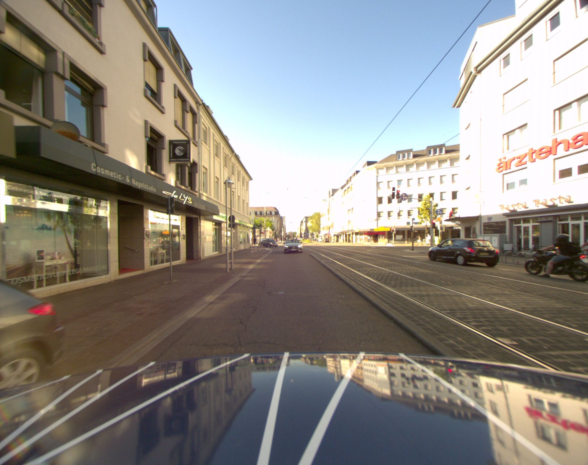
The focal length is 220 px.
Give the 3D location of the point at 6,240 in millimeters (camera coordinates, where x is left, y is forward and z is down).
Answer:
(7026, 5198, 195)

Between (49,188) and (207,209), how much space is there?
767 cm

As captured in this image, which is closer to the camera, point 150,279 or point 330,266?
point 150,279

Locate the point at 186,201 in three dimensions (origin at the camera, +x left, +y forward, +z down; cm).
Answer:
(517, 1058, -145)

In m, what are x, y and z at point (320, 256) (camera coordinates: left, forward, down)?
(-2.14, 18.41, 2.03)

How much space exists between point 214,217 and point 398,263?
13027 millimetres

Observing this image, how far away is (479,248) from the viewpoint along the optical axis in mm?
12736

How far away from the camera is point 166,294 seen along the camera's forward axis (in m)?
6.68

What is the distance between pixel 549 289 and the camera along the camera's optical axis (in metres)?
6.87

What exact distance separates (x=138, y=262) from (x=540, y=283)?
15774mm

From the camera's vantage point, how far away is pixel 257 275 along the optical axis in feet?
33.9

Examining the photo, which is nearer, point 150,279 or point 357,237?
point 150,279

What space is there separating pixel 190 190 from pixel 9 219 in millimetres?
9660

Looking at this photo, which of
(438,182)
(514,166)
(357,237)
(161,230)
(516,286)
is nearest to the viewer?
(516,286)

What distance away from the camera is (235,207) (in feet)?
86.1

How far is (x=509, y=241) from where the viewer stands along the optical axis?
1764cm

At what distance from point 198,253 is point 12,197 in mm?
10297

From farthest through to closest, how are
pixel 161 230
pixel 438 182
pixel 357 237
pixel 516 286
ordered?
pixel 357 237, pixel 438 182, pixel 161 230, pixel 516 286

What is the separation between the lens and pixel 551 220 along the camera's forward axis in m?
14.9

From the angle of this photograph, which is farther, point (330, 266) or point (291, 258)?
point (291, 258)

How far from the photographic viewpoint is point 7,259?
17.0 feet

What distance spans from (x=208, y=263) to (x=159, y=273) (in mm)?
4324

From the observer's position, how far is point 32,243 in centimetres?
577
